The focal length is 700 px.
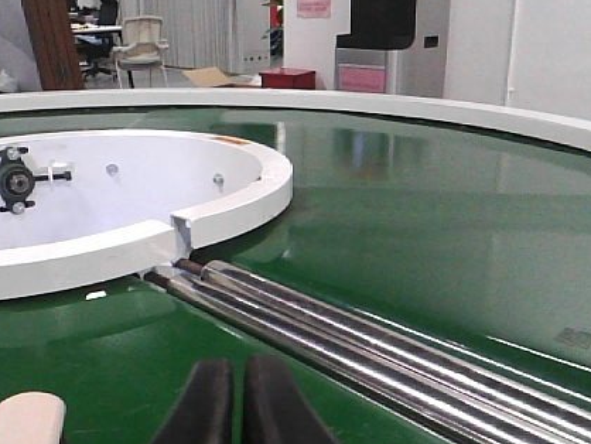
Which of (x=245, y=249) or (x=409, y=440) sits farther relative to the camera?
(x=245, y=249)

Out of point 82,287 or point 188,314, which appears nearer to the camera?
point 188,314

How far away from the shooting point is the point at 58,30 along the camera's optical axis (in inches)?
78.18

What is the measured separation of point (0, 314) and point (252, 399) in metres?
0.500

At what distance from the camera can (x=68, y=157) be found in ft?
3.648

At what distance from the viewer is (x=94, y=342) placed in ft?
1.717

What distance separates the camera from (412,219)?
2.692 feet

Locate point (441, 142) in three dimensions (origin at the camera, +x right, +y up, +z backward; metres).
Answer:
(0.247, 0.136, -1.222)

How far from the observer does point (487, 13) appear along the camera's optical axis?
3536mm

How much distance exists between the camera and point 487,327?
56.2cm

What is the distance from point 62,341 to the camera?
52.4 cm

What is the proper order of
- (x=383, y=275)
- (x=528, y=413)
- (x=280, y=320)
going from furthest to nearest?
1. (x=383, y=275)
2. (x=280, y=320)
3. (x=528, y=413)

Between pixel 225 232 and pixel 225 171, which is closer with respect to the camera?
pixel 225 232

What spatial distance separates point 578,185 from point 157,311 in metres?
0.622

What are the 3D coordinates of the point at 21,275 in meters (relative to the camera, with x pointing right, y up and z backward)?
(-0.233, -0.045, -0.582)

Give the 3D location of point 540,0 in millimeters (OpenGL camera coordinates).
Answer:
(1122, 1020, -3380)

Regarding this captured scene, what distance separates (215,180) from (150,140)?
13.8 centimetres

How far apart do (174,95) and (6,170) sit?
674mm

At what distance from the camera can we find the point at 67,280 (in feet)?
1.967

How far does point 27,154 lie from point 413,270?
69.3 cm

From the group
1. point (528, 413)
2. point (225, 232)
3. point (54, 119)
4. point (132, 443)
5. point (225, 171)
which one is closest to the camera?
point (132, 443)

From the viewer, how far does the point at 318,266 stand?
26.99 inches

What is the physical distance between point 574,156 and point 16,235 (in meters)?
0.876
